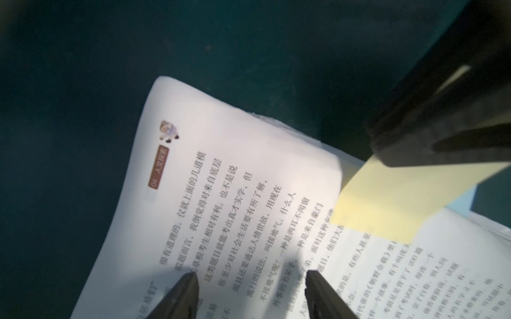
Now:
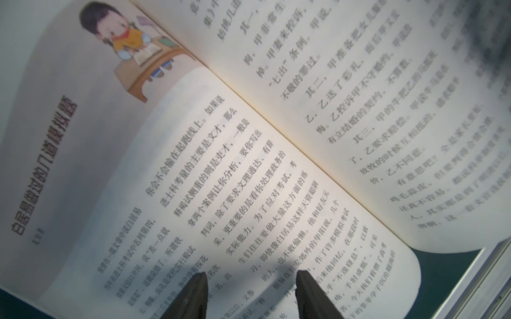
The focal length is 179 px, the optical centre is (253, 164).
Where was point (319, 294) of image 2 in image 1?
on the gripper
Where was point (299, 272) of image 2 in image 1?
on the gripper
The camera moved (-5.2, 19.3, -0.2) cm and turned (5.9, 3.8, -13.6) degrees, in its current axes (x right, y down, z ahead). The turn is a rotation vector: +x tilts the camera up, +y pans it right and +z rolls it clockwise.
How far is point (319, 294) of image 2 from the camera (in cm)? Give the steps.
In image 1: it moves with the camera, so can't triangulate
Depth by eye: about 7.1 cm
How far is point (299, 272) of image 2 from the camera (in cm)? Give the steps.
In image 1: it moves with the camera, so can't triangulate
Depth by eye: about 8.7 cm
